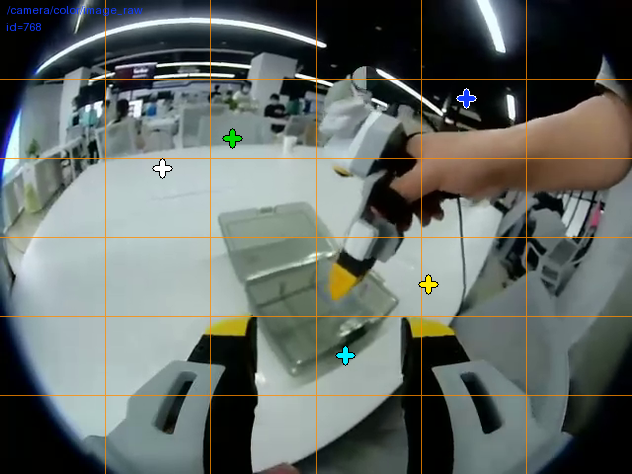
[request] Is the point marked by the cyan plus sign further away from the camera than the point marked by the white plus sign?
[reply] No
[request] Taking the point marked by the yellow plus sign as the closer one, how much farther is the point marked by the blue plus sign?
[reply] 288.0 cm
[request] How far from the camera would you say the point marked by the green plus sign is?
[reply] 102.9 cm
